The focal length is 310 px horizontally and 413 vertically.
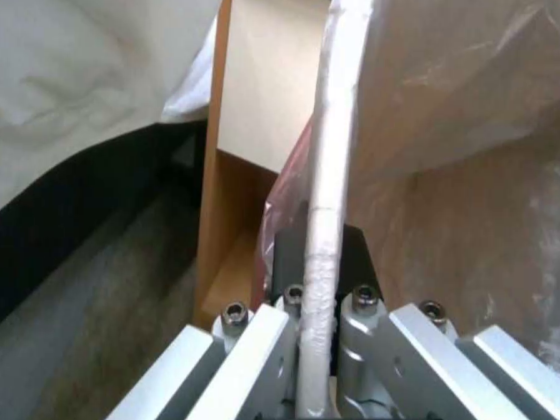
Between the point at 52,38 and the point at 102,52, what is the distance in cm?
3.2

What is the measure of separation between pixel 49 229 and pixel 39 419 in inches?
9.59

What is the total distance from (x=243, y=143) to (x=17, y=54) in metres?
0.21

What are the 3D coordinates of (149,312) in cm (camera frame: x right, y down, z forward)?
(-23.1, 13.6, 54.1)

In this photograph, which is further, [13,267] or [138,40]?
[13,267]

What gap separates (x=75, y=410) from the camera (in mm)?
415

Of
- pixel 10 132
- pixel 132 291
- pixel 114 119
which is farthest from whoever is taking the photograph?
pixel 132 291

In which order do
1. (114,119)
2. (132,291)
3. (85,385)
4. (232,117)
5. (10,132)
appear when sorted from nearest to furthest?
(10,132) → (114,119) → (232,117) → (85,385) → (132,291)

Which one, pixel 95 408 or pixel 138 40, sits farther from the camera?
pixel 95 408

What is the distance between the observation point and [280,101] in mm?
310

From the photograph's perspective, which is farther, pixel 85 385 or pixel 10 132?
pixel 85 385

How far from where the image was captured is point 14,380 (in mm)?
367

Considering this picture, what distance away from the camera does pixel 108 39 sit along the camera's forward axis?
19.2 cm

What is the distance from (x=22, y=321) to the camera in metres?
0.37

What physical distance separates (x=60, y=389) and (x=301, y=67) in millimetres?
461

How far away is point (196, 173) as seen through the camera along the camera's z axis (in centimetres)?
76.6

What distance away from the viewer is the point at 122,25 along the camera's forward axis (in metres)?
0.19

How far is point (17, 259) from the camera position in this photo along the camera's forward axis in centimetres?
26.3

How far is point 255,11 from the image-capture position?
29.9 centimetres

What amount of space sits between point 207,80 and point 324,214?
35.4cm

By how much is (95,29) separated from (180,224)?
1.796 ft

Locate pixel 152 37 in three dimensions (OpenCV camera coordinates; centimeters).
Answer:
(-8.3, -8.5, 20.0)

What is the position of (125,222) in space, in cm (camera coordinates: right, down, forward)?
(-33.1, 2.1, 65.7)
